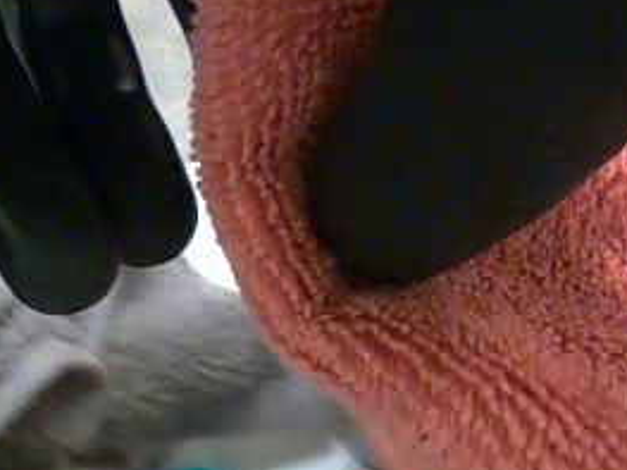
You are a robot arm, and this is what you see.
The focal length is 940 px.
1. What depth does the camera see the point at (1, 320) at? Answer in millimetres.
Close to 197 mm.
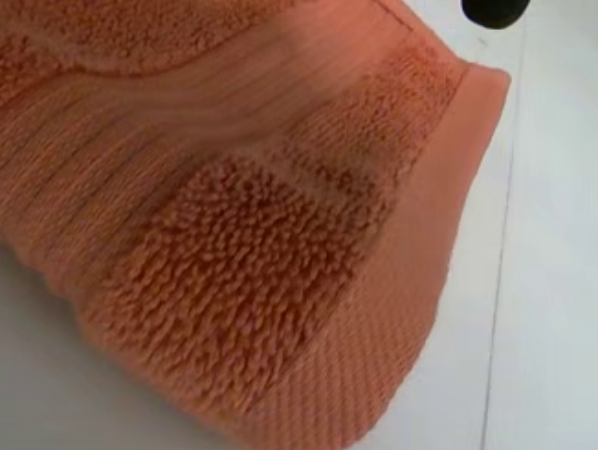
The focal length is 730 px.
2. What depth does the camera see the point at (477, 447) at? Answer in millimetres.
Close to 181 mm.
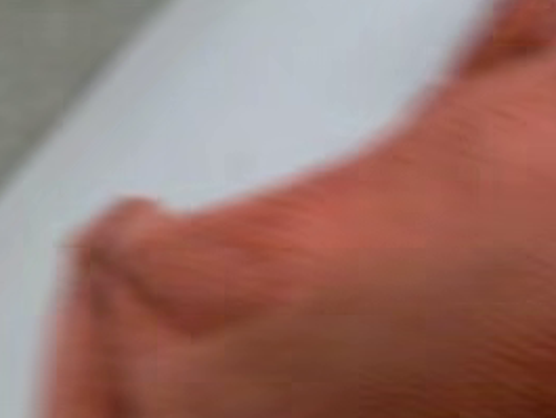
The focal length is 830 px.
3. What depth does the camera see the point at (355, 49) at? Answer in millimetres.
Close to 484 mm.
